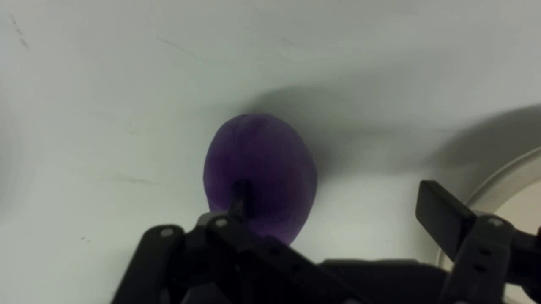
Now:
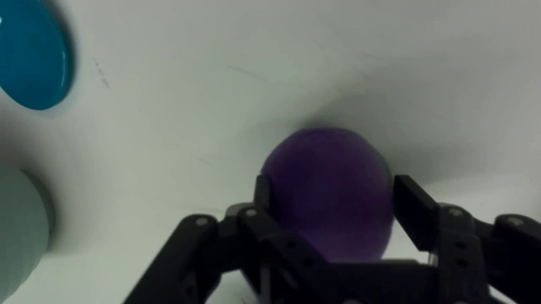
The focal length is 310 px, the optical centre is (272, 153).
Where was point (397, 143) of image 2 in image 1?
[308, 123]
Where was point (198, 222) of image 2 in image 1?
on the gripper
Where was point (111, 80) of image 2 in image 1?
[30, 42]
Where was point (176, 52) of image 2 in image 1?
[103, 19]
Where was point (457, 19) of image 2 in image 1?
[359, 17]
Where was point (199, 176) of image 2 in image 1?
[124, 147]
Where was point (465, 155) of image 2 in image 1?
[362, 136]
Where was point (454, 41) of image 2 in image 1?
[357, 36]
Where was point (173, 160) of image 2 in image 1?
[96, 130]
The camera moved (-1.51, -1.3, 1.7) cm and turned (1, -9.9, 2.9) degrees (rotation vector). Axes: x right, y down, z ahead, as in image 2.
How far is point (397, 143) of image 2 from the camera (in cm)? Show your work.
In image 1: (308, 123)
Lens distortion: small
Without the rotation = (308, 123) rotated by (-1, 9.9, -2.9) degrees = (362, 124)
Shift in x = 362 - 397 = -35 px
Pixels from centre = 362 - 272 = 90 px
Depth = (focal length · move right - pixels from centre · move ahead) / shift = (310 · (-1.51) - 90 · 1.7) / (-35) = (-468.1 - 153) / (-35) = -621.1 / (-35) = 17.7 cm
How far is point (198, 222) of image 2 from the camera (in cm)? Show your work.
In image 1: it moves with the camera, so can't triangulate
Estimated depth ≈ 11.3 cm
